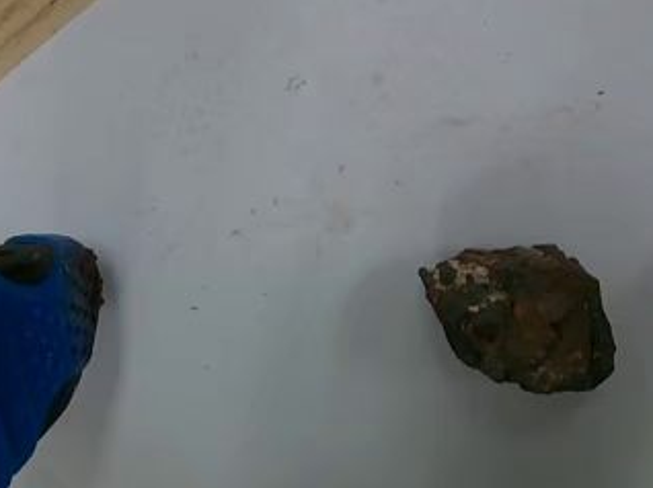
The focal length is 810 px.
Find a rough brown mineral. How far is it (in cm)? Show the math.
Location: (520, 310)
Endpoints: (444, 326), (604, 315)
Size in pixels = sqrt((604 - 444)^2 + (326 - 315)^2) = 160 px
Physical size: about 2.0 cm
Depth = focal length * physical size / size in pixels = 810 * 2.0 / 160 = 10.1 cm
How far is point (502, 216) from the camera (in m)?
0.114
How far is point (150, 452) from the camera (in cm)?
12.7
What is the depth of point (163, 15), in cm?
10.7
